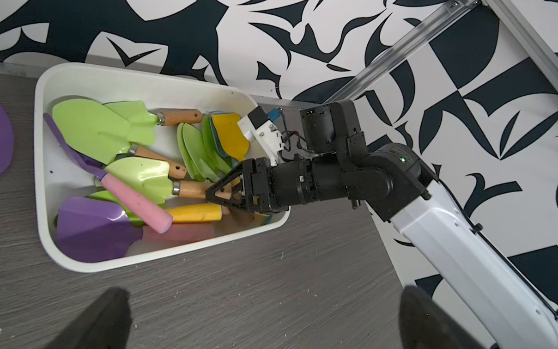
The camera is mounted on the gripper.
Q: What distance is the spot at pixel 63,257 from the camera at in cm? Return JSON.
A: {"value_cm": 30.1}
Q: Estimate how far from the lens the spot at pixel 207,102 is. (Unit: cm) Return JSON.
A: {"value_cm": 55.2}
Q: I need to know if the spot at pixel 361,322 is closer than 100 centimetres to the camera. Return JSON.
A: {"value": true}
